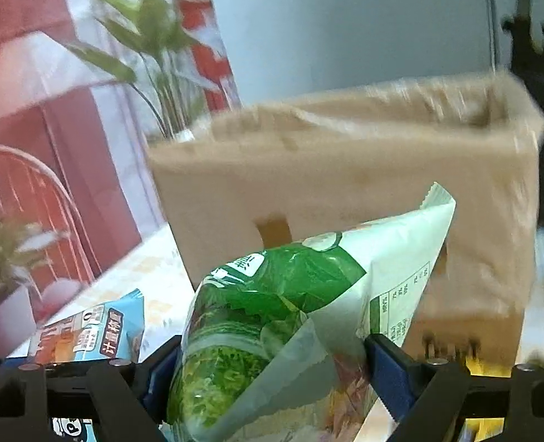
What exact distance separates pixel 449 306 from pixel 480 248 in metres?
0.05

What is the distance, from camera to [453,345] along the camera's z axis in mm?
278

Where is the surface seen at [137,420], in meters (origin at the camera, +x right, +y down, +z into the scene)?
(-0.024, 0.036, 0.066)

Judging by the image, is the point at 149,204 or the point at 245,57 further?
the point at 245,57

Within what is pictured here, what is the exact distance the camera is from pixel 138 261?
676 millimetres

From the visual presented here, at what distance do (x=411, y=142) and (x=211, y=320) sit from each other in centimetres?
16.8

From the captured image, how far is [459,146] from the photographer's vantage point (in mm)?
213

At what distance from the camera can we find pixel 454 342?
276 mm

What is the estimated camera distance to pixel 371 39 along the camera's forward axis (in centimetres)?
130.9

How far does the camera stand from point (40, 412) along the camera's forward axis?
64mm

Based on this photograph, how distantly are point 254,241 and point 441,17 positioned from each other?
57.06 inches

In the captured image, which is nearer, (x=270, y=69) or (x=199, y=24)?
(x=199, y=24)

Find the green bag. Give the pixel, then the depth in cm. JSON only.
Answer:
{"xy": [281, 330], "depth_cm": 10.3}

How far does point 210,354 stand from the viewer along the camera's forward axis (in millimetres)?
96

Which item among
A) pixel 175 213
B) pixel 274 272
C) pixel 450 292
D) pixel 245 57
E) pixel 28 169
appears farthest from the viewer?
pixel 245 57

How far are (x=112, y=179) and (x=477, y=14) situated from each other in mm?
1491

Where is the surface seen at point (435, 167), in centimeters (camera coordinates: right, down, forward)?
(9.4, -3.1, 22.4)

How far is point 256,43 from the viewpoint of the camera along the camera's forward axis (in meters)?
1.20
